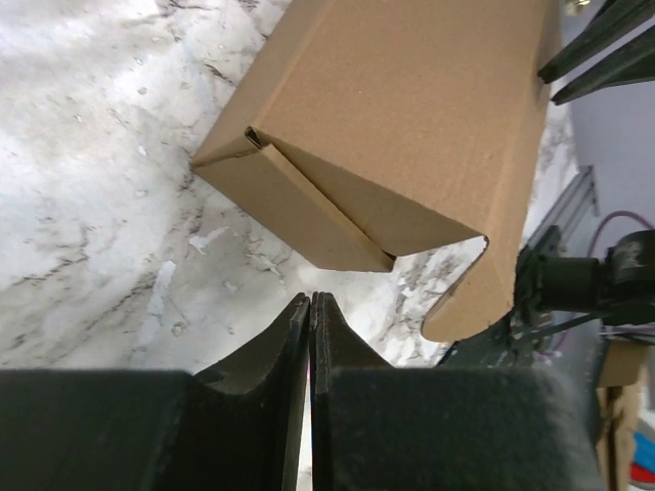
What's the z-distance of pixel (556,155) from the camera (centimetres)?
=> 55.1 cm
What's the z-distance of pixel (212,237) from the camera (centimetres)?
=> 18.2 cm
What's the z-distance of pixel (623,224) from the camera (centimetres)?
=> 66.8 cm
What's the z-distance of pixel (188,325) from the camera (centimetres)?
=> 17.4 cm
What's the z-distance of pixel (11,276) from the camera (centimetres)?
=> 13.0 cm
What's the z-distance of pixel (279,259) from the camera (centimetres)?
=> 21.0 cm
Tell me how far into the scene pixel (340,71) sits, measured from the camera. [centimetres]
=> 15.2 cm
